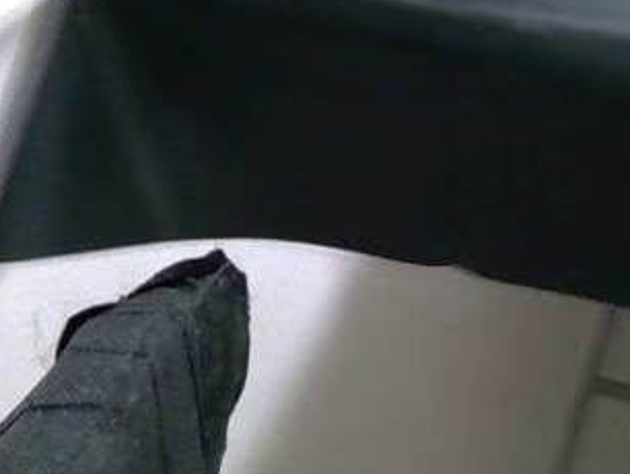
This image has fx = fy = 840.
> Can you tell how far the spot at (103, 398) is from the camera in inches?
3.0
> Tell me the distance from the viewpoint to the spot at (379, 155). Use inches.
12.2
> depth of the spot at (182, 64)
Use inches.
12.9
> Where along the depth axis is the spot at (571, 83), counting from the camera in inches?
10.3
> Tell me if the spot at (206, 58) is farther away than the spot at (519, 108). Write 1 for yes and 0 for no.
1
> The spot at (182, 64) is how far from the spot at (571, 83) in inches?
5.8
